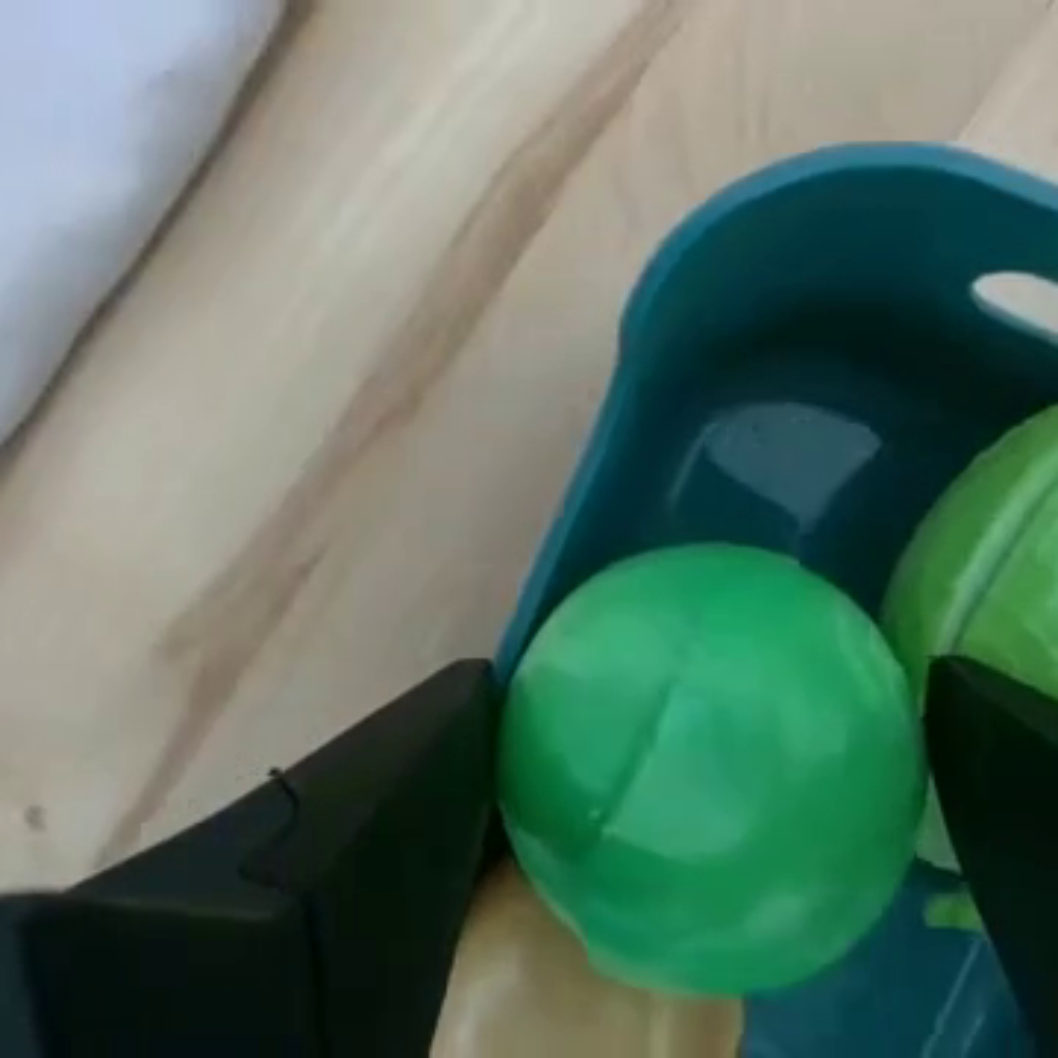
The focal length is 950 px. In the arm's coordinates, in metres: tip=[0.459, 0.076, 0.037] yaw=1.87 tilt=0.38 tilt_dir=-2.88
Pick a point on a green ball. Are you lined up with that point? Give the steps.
Green ball: pixel (712, 762)
Spot straight below the gripper: (706, 692)
Offset right in the image ≈ -0.002 m
Offset up in the image ≈ -0.002 m
Image right, in the arm's axes = (cos(yaw), sin(yaw)) = (cos(1.87), sin(1.87)) = (-0.295, 0.956)
Image up, in the arm's axes = (-sin(yaw), cos(yaw)) = (-0.956, -0.295)
Move = offset right × image right + offset up × image up = -0.002 × (-0.295, 0.956) + (-0.002) × (-0.956, -0.295) = (0.003, -0.001) m
New position = tip + move = (0.459, 0.076) + (0.003, -0.001) = (0.462, 0.075) m
Length of the move = √(0.003² + (-0.001)²) = 0.003 m
Lined up (within 0.02 m)? 0.003 < 0.02, so yes
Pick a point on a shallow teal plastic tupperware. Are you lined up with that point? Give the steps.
Shallow teal plastic tupperware: pixel (824, 377)
Spot straight below the gripper: (706, 692)
Offset right in the image ≈ 0.020 m
Offset up in the image ≈ 0.041 m
Image right, in the arm's axes = (cos(yaw), sin(yaw)) = (cos(1.87), sin(1.87)) = (-0.295, 0.956)
Image up, in the arm's axes = (-sin(yaw), cos(yaw)) = (-0.956, -0.295)
Move = offset right × image right + offset up × image up = 0.020 × (-0.295, 0.956) + 0.041 × (-0.956, -0.295) = (-0.045, 0.007) m
New position = tip + move = (0.459, 0.076) + (-0.045, 0.007) = (0.414, 0.083) m
Length of the move = √((-0.045)² + 0.007²) = 0.046 m
Lined up (within 0.02 m)? 0.046 ≥ 0.02, so no
